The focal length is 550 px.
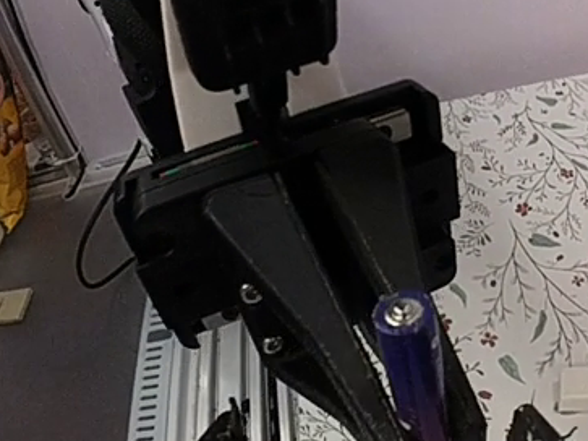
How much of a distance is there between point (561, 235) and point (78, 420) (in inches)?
19.94

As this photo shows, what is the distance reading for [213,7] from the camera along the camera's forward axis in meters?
0.11

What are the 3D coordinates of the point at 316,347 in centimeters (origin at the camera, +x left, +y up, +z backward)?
(-0.4, -2.6, -11.1)

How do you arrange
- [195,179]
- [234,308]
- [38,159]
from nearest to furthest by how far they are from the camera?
1. [195,179]
2. [234,308]
3. [38,159]

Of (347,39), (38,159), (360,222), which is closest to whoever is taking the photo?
(360,222)

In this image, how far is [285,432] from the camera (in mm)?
441

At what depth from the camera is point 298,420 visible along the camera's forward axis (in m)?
0.45

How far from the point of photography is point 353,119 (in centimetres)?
16.2

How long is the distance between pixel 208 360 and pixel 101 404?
0.386 ft

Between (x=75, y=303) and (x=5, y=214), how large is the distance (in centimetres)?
23.7

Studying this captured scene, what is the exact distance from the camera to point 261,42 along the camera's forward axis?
0.392 feet

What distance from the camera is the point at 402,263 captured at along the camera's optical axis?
11.7 centimetres

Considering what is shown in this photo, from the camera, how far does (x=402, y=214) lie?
0.410ft

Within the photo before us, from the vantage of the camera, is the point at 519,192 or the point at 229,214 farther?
the point at 519,192

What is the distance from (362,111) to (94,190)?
68.7 centimetres

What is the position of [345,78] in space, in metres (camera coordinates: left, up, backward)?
(-0.071, 0.197, -0.750)

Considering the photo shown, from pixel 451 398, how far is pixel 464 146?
1.903ft

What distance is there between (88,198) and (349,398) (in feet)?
2.39

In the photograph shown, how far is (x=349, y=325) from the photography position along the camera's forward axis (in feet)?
0.37

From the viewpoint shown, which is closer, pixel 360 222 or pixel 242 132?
pixel 360 222

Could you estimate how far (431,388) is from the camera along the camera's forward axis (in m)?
0.09

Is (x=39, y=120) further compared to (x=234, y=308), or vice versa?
(x=39, y=120)

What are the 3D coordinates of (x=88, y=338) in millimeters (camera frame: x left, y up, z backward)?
(225, -130, -569)
